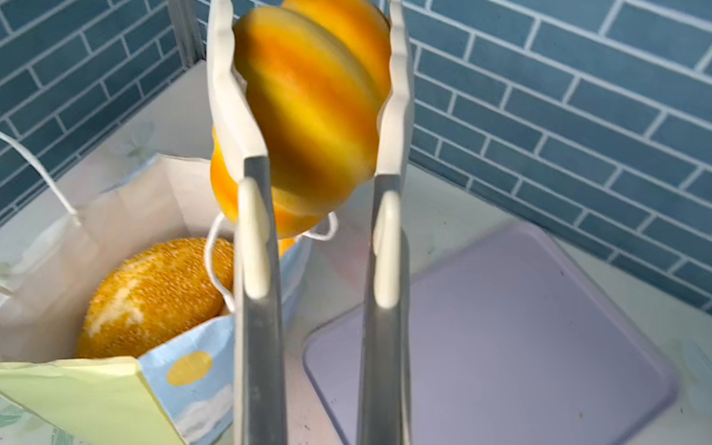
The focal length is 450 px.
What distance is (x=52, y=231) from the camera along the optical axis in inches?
12.37

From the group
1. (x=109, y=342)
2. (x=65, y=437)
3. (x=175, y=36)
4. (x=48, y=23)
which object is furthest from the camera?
(x=175, y=36)

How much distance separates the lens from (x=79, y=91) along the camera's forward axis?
0.685 meters

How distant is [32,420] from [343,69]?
0.549 metres

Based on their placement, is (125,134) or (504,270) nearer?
(504,270)

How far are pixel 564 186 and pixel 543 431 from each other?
0.292 metres

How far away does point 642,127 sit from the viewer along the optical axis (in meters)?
0.538

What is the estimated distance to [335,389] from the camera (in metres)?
0.525

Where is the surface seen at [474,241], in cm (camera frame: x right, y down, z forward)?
(16.0, 2.7, 65.1)

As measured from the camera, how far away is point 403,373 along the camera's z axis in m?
0.084

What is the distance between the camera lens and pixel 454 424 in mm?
517

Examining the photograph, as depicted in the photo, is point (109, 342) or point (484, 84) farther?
point (484, 84)

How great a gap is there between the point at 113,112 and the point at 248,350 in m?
0.808

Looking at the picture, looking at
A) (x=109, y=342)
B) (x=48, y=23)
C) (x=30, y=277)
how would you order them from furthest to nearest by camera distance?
(x=48, y=23)
(x=109, y=342)
(x=30, y=277)

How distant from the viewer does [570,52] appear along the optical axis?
524 mm

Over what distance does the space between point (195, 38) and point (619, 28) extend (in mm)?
644

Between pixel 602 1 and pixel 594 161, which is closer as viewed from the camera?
pixel 602 1

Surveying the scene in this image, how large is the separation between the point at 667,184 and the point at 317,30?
561 millimetres

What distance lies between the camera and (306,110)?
0.432 ft

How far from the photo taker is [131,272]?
1.124ft

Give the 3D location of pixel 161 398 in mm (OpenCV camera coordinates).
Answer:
(-128, 108, 282)

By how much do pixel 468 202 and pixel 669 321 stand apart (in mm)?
287

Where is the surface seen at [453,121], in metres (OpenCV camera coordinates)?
(0.132, -0.129, 0.657)
